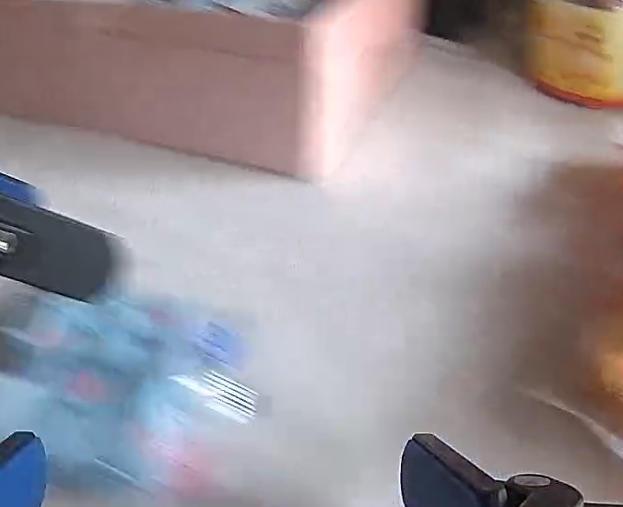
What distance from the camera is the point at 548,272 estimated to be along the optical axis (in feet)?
0.818

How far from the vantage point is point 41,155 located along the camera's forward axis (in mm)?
293

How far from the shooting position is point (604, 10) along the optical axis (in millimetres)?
353

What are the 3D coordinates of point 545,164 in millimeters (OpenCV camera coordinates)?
(113, -43, 317)

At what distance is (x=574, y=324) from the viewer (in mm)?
226

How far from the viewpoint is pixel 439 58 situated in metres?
0.419

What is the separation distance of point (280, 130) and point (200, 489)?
16.3cm

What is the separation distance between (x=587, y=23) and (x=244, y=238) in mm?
249

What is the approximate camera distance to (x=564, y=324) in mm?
227

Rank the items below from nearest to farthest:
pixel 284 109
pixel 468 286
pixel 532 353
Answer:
pixel 532 353 < pixel 468 286 < pixel 284 109

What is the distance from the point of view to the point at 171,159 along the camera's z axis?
29.7cm

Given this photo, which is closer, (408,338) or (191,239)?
(408,338)

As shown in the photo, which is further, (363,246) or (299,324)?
(363,246)

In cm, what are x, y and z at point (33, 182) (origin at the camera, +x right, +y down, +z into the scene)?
(-11.7, -3.1, 27.5)

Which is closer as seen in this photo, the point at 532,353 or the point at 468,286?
the point at 532,353

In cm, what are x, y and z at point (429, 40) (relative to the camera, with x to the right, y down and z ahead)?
(8.2, -14.4, 44.6)

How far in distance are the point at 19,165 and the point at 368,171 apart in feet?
0.507

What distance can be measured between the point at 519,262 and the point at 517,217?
0.102ft

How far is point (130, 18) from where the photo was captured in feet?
0.908

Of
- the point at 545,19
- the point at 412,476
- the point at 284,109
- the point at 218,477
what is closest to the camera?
the point at 412,476

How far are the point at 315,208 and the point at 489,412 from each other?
0.372 feet

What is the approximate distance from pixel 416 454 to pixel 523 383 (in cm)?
9.5

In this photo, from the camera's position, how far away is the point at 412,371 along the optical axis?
205 mm
